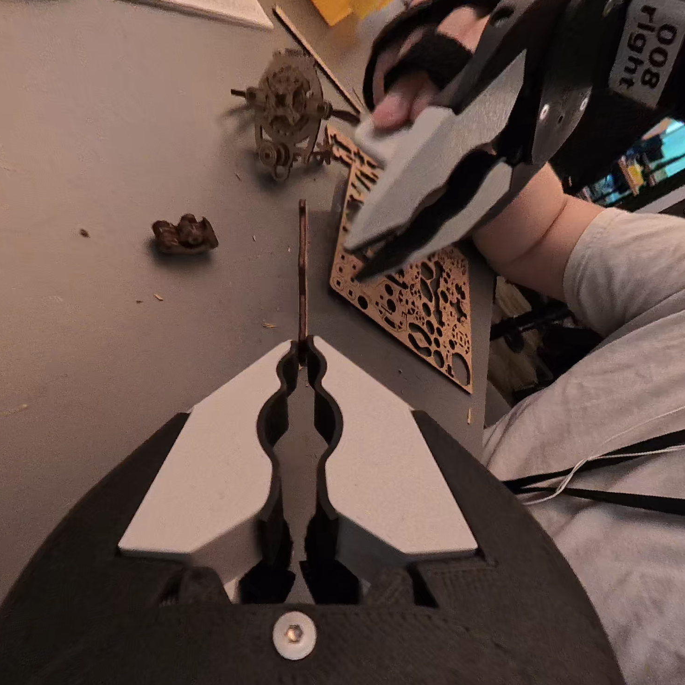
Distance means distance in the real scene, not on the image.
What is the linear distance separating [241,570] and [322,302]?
19.3cm

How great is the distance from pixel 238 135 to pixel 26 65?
110mm

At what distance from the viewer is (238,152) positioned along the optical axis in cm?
24.0

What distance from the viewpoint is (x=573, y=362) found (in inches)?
90.14

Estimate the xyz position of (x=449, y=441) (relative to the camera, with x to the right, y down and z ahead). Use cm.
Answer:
(2.4, 2.4, 8.8)

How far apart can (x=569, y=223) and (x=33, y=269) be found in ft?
1.58

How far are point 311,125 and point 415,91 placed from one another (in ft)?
0.23

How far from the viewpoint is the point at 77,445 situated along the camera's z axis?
0.407 ft

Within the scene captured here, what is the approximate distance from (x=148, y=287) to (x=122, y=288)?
11mm

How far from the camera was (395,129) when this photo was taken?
19.3cm

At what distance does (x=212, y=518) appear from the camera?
6.5 centimetres

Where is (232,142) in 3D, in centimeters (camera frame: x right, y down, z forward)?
(-7.0, -12.3, 23.9)

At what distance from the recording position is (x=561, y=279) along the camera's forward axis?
1.486 ft

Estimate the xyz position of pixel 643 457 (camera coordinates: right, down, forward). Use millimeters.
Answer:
(235, 93, 315)

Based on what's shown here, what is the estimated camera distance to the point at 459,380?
344 mm

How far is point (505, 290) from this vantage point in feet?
8.87

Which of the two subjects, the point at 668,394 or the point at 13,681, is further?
the point at 668,394

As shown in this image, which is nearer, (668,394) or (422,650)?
(422,650)

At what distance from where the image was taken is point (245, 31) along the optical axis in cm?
29.1

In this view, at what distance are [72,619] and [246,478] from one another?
35mm
